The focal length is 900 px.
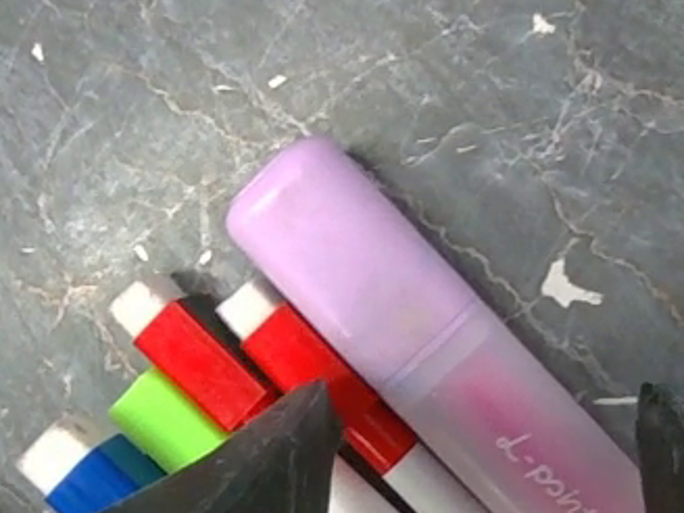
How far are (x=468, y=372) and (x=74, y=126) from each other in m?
0.09

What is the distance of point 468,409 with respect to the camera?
0.484 feet

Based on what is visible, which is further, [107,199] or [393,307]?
[107,199]

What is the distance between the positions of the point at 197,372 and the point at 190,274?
2.2 centimetres

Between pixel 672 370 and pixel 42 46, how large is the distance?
129mm

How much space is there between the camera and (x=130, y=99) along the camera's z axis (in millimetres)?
175

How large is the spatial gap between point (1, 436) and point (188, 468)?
90 millimetres

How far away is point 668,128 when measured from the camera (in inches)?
6.00

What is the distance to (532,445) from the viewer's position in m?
0.15

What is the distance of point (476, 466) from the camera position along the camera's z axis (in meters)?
0.15

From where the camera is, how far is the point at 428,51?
0.16 m

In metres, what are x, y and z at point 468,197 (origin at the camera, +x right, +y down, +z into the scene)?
(0.023, -0.011, 0.161)

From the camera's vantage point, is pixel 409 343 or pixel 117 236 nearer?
pixel 409 343

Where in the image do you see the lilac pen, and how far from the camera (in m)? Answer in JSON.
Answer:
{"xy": [418, 309], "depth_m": 0.148}

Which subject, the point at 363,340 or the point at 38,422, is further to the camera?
the point at 38,422

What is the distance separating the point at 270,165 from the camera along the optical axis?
6.03 inches

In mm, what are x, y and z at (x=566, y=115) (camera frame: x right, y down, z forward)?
(40, -25, 157)

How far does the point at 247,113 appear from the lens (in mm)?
170
